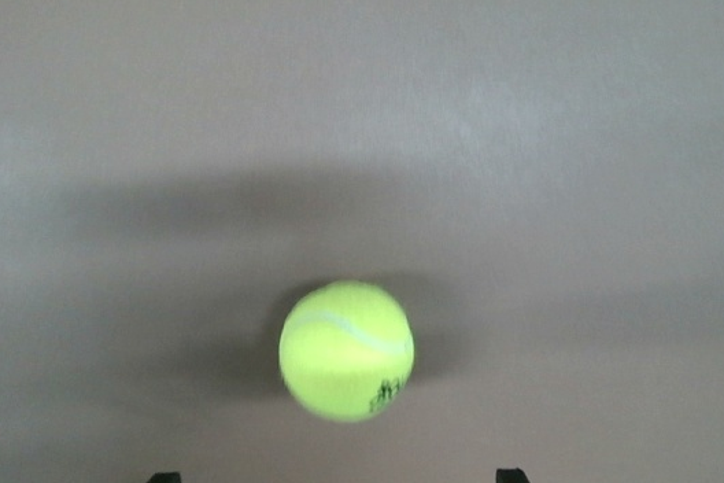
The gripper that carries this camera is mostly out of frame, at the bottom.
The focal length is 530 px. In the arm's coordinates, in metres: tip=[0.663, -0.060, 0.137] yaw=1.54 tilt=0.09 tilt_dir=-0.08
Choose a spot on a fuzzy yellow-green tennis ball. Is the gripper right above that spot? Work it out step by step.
Fuzzy yellow-green tennis ball: at (346, 339)
Where the gripper would land: (350, 376)
Error right in the image ≈ -0.002 m
Error up in the image ≈ 0.017 m
Image right, in the arm's axes = (cos(yaw), sin(yaw)) = (cos(1.54), sin(1.54)) = (0.031, 1.000)
Image up, in the arm's axes = (-sin(yaw), cos(yaw)) = (-1.000, 0.031)
Move = error right × image right + error up × image up = -0.002 × (0.031, 1.000) + 0.017 × (-1.000, 0.031) = (-0.017, -0.001) m
Target = tip + move = (0.663, -0.060) + (-0.017, -0.001) = (0.646, -0.061) m
Length of the move = √((-0.017)² + (-0.001)²) = 0.017 m
Lined up (within 0.02 m)? 0.017 < 0.02, so yes
